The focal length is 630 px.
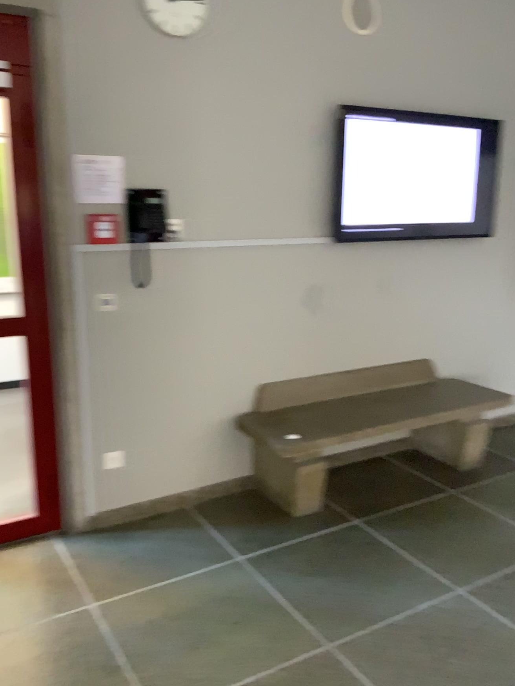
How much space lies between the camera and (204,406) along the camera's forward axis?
3438 millimetres

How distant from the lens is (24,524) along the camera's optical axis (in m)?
3.10

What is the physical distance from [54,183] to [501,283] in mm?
2956

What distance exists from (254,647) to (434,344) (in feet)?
8.31

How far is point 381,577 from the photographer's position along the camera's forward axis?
2772 millimetres

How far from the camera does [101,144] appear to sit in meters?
2.88

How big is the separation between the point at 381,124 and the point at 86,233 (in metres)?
1.78

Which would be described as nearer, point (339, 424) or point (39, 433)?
point (39, 433)

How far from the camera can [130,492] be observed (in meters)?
3.30

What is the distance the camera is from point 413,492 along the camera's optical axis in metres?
3.56

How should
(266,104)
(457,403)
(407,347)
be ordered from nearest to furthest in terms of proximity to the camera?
(266,104), (457,403), (407,347)

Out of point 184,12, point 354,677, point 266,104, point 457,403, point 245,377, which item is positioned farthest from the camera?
point 457,403

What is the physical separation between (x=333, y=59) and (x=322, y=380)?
5.92 ft

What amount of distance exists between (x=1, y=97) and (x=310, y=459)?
2.21 meters

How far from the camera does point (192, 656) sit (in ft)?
7.46

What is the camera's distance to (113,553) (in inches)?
116

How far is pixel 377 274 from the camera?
12.8 ft

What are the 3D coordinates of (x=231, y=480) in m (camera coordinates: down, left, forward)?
(0.78, 0.15, 3.57)

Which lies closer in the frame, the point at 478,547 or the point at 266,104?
the point at 478,547

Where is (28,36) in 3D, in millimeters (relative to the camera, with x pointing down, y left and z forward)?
(-1290, 964, 2628)

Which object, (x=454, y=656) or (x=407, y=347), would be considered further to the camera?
(x=407, y=347)

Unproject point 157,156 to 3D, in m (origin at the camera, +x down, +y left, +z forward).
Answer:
(-0.90, 0.48, 3.04)

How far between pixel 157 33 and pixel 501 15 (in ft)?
7.76
